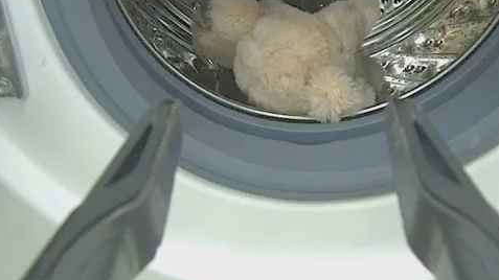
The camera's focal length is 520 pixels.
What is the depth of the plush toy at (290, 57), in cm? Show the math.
Physical span: about 14.2 cm
Endpoints: (208, 58), (359, 57)
Apparent span = sqrt((359 - 208)^2 + (58 - 57)^2) = 151 px
Distance from the camera = focal length * physical span / apparent span = 520 * 14.2 / 151 = 48.9 cm
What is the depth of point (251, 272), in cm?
40.6
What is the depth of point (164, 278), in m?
0.39
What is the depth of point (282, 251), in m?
0.41
